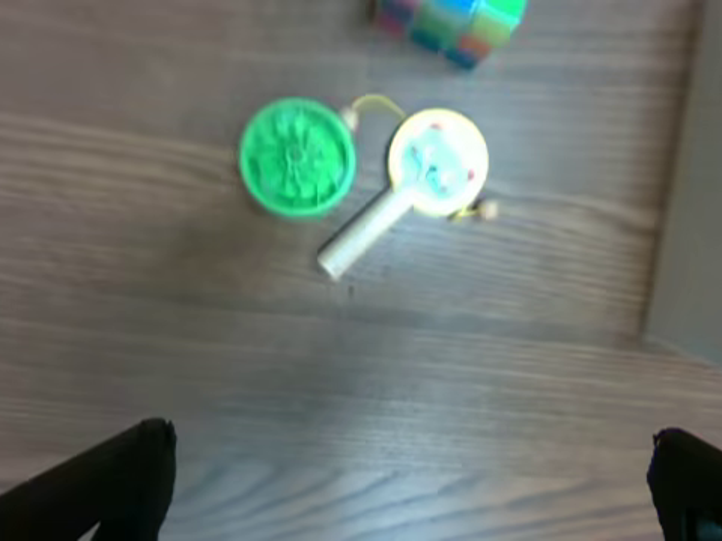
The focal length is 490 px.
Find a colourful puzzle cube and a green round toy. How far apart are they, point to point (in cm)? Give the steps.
Colourful puzzle cube: at (459, 29), depth: about 20.5 cm
Green round toy: at (298, 152), depth: about 22.0 cm
Gap across the image: about 8.6 cm
Depth gap = 22.0 - 20.5 = 1.5 cm
Distance = sqrt(gap across the image^2 + depth gap^2) = sqrt(8.6^2 + 1.5^2) = 8.7 cm
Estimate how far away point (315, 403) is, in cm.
25.7
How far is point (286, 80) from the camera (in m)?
0.23
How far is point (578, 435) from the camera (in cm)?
28.5
